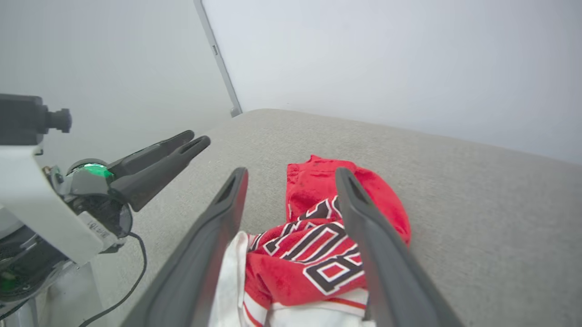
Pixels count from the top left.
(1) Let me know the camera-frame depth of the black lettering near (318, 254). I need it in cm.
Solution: 18.4
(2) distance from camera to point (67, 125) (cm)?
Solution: 15.8
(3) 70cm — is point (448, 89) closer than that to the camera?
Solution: yes
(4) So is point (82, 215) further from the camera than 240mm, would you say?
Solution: no
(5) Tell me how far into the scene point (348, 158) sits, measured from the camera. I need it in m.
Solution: 0.358
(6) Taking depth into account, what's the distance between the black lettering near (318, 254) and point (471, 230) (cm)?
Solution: 16.4
